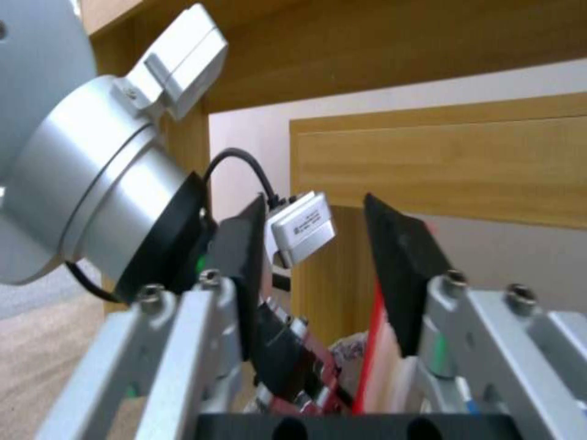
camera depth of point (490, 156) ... 31.3 cm
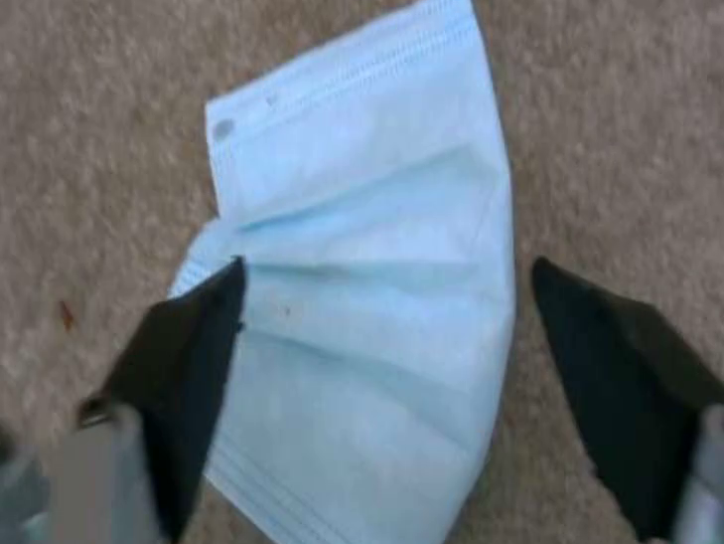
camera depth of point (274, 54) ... 18.3 cm
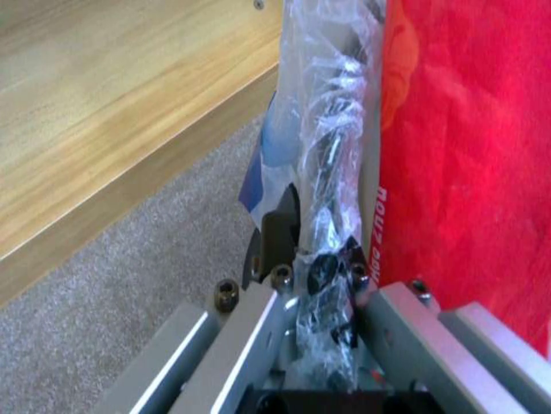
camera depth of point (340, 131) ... 11.0 cm
